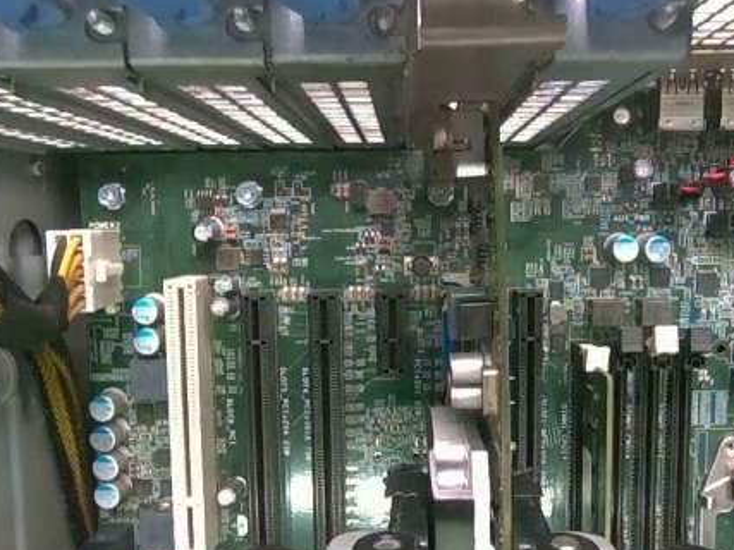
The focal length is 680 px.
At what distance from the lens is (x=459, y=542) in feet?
0.409

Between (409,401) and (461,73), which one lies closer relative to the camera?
(461,73)

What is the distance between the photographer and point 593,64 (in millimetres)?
101

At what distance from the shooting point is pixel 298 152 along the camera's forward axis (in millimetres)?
209

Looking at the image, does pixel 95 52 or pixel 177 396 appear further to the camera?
pixel 177 396

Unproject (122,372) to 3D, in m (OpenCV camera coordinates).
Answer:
(-0.076, 0.030, 0.218)

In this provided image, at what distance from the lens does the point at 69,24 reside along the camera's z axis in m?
0.101

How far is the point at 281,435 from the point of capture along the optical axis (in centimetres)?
21.5

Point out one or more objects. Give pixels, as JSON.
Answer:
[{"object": "gpu", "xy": [470, 425]}]

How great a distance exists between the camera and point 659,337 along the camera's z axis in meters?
0.187

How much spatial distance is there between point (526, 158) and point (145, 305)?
0.123 m

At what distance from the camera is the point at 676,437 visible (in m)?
0.206

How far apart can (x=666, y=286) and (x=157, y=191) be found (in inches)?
6.30

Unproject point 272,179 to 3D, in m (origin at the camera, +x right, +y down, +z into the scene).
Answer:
(-0.028, -0.029, 0.211)

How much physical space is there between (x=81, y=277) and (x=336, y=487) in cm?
9.8

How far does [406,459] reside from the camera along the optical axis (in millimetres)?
213

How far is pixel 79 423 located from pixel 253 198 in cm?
8.5
